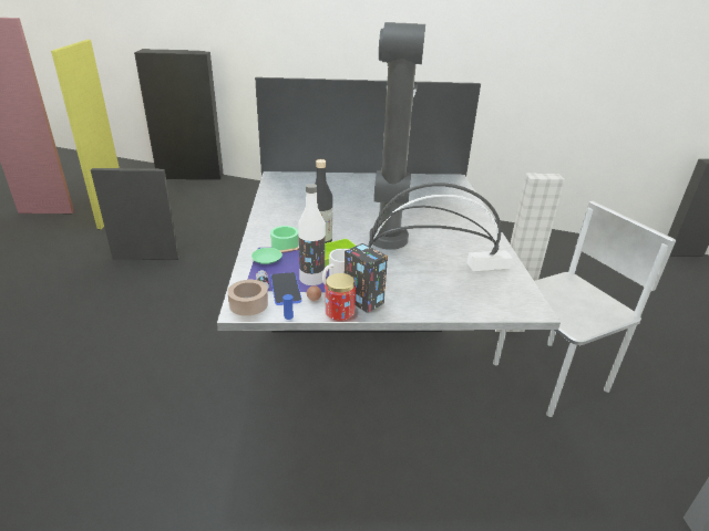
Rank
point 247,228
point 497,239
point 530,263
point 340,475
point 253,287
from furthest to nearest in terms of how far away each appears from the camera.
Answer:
point 530,263 → point 340,475 → point 247,228 → point 497,239 → point 253,287

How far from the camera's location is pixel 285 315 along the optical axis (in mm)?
1331

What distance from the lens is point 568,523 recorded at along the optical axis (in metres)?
1.856

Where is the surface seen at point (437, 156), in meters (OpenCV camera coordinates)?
(0.377, -0.498, 2.274)

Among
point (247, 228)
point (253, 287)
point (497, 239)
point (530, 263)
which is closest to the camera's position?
point (253, 287)

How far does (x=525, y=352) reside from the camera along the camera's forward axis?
2684 millimetres

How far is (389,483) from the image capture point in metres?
1.973

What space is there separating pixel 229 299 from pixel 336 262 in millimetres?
307

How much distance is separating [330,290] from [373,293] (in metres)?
0.128

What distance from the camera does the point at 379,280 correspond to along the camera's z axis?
1349mm

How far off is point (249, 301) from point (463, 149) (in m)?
1.369

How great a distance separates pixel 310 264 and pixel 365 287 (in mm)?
196

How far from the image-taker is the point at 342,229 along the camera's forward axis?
1800mm

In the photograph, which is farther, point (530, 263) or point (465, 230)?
point (530, 263)

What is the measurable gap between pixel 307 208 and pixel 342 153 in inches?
36.92

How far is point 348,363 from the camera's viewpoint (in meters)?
2.563

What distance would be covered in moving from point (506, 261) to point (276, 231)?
2.504 feet

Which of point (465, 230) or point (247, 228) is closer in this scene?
point (465, 230)

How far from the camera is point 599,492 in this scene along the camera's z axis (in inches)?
77.60

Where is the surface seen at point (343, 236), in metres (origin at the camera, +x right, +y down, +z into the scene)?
(-0.037, -0.104, 1.756)

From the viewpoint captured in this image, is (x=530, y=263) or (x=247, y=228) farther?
(x=530, y=263)

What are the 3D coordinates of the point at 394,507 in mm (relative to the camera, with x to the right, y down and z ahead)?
(153, 918, 1889)

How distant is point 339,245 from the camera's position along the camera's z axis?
166.6cm
